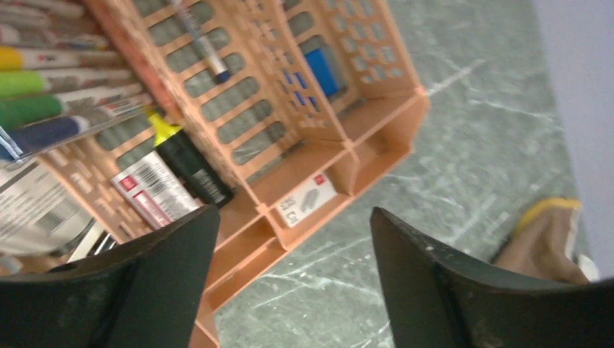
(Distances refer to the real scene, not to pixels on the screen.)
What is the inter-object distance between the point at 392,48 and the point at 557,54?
13.55 inches

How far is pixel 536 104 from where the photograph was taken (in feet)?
1.477

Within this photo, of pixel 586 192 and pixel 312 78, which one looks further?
pixel 586 192

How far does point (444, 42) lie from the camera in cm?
37.1

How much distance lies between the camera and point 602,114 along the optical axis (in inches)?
17.05

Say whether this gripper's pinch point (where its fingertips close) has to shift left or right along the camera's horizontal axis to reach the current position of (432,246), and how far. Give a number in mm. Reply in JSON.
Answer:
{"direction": "right", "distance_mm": 45}

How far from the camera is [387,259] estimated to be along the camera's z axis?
10.4cm

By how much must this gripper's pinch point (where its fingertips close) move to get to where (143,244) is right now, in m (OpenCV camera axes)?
(-0.043, 0.003, -0.056)

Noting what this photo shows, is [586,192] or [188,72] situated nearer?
[188,72]

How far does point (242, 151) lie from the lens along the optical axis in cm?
29.5

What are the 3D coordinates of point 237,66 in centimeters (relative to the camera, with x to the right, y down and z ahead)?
(-6.2, -10.0, 28.4)

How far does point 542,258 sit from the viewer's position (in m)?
0.469

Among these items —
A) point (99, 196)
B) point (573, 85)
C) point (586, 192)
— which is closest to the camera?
point (99, 196)

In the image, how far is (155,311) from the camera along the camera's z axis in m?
0.077

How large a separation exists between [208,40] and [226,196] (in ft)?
0.443

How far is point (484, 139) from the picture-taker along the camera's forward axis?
16.47 inches

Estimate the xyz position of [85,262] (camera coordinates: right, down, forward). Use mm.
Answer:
(-59, 23, 82)

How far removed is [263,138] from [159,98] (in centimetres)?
9.7

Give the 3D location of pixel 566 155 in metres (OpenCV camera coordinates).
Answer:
(0.417, -0.033, 0.495)

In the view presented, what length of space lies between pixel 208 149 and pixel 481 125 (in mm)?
352

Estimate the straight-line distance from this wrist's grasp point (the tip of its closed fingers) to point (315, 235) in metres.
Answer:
0.194

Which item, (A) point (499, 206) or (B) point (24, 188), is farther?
(A) point (499, 206)

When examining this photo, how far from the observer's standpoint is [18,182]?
199mm

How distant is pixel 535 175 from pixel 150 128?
0.524 meters

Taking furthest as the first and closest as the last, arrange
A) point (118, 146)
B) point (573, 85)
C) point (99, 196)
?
point (573, 85) > point (118, 146) > point (99, 196)

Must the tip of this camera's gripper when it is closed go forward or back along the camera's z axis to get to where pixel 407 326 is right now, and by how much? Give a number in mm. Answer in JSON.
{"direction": "back", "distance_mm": 69}

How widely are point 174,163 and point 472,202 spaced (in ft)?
1.241
